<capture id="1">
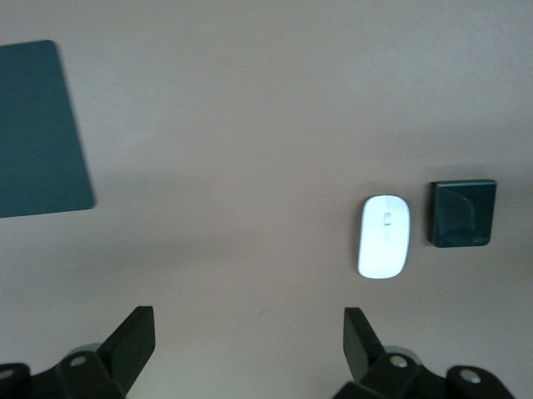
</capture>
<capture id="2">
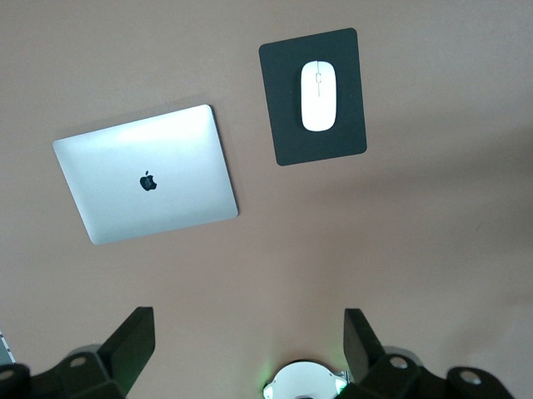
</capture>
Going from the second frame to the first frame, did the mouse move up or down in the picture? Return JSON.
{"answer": "down"}

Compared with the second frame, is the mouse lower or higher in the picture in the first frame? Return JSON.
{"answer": "lower"}

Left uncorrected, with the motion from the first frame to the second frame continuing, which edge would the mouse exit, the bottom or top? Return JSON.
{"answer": "top"}

